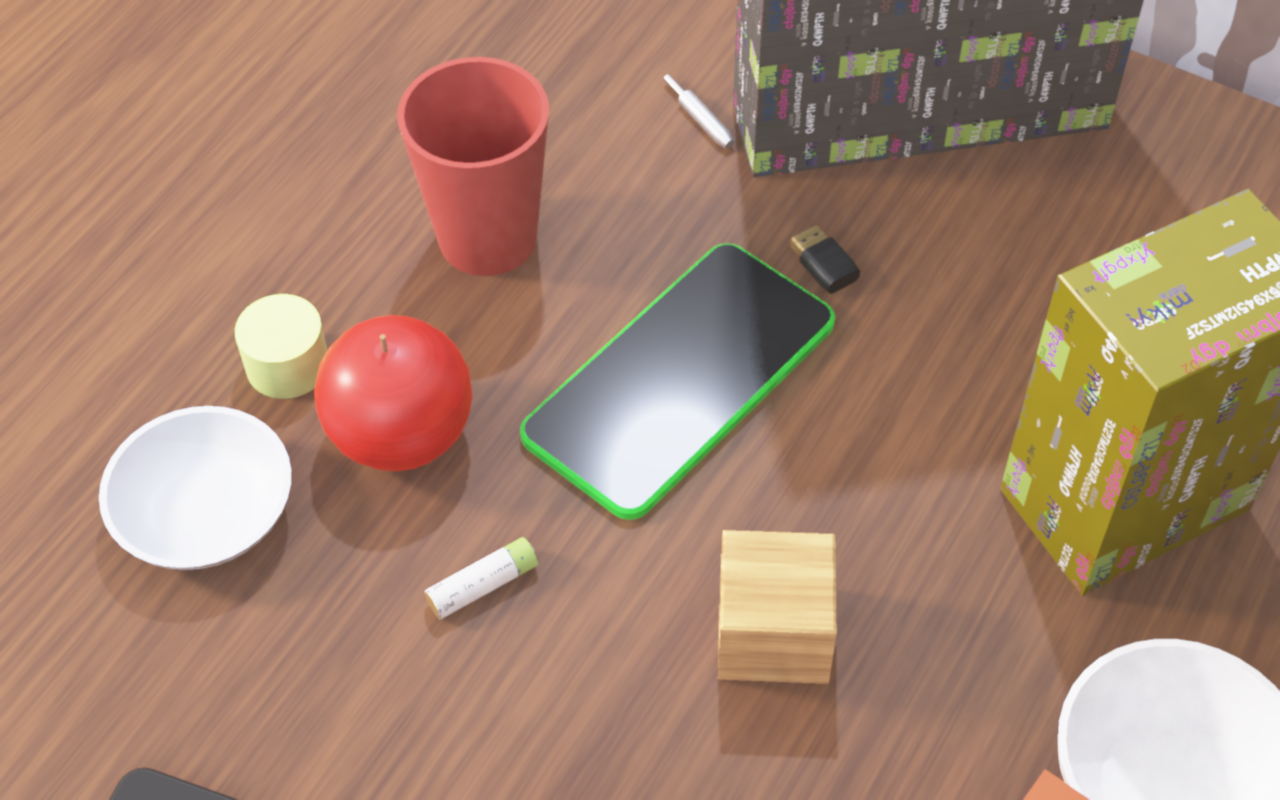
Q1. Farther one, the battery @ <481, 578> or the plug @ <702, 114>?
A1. Ranking the battery @ <481, 578> and the plug @ <702, 114> by depth, the farther comes out as the plug.

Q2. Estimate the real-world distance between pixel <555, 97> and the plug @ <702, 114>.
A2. As the crow flies, pixel <555, 97> to the plug @ <702, 114> is 8.1 cm.

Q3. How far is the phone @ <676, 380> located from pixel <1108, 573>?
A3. As the crow flies, the phone @ <676, 380> to pixel <1108, 573> is 21.7 cm.

